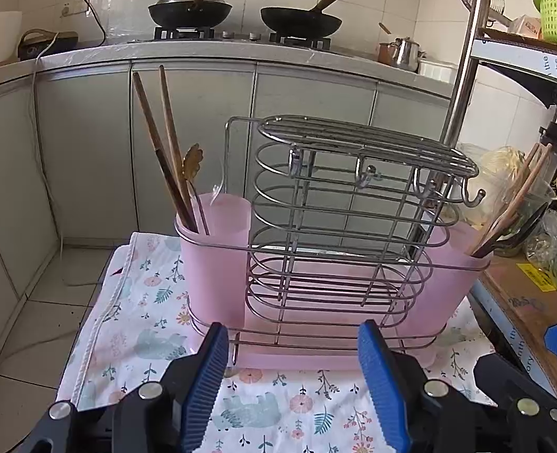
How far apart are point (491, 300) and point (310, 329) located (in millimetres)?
332

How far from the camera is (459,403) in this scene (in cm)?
6.4

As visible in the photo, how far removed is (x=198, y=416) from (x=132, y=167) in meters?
1.068

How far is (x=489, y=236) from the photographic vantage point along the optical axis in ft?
0.761

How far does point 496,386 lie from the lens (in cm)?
9.8

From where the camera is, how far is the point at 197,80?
88.4cm

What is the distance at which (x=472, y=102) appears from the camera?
96.1cm

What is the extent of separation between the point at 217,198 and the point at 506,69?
603 mm

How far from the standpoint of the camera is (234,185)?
42.76 inches

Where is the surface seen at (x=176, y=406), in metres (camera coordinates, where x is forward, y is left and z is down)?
(0.071, 0.027, 0.046)

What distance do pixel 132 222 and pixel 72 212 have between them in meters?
0.254

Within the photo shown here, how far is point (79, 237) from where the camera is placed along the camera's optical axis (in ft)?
3.650

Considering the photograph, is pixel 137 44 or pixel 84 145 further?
pixel 84 145

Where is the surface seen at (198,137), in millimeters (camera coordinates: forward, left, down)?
(981, 255, -286)

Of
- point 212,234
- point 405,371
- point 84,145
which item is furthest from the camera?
point 84,145

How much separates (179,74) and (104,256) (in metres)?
0.735

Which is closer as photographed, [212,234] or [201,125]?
[212,234]

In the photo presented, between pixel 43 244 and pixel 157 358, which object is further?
pixel 43 244

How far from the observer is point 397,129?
1030 mm

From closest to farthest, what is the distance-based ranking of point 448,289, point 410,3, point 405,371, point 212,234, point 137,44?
point 405,371 → point 212,234 → point 448,289 → point 137,44 → point 410,3

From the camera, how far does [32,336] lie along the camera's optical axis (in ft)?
2.473

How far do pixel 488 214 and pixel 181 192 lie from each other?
51.4 cm

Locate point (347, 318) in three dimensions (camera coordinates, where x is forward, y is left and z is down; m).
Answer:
(0.326, -0.072, 0.097)
